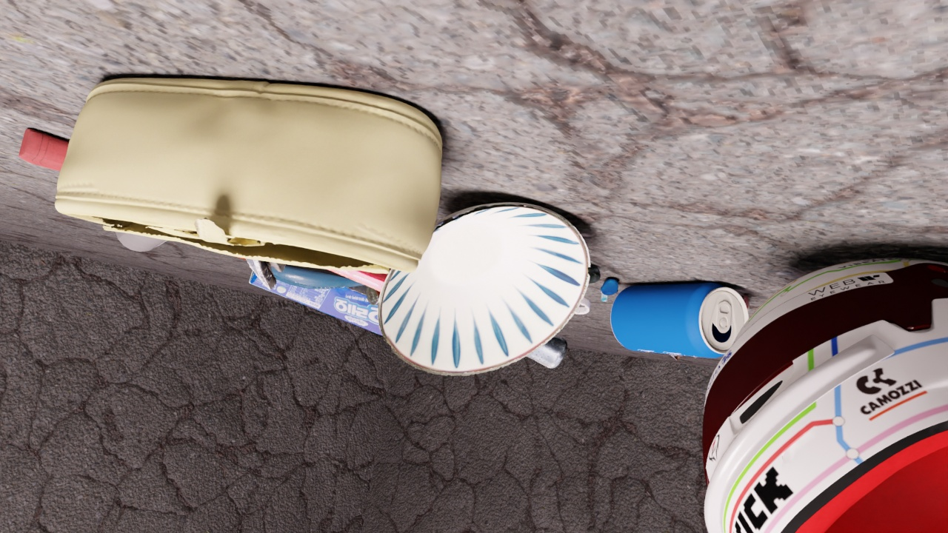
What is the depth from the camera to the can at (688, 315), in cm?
76.0
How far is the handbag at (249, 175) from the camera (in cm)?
41.3
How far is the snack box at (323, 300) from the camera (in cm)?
95.6
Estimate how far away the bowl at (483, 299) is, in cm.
56.5
